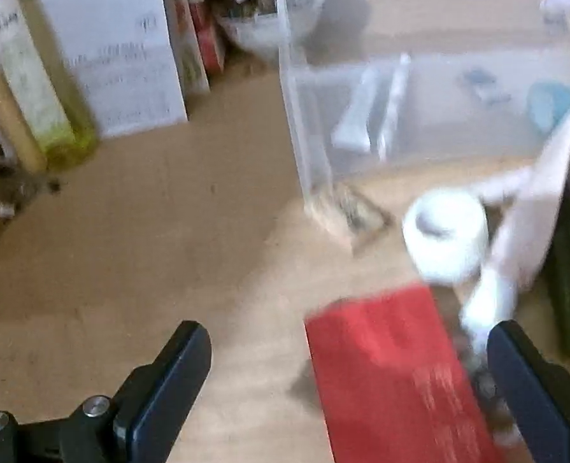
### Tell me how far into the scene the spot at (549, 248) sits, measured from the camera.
15.5 centimetres

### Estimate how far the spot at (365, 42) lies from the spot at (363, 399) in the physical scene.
29.1 centimetres

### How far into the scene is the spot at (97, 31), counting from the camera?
24.6 centimetres

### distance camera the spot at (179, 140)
29.3 centimetres

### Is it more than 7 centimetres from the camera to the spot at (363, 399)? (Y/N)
Y

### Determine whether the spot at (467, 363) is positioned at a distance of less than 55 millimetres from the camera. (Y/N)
N

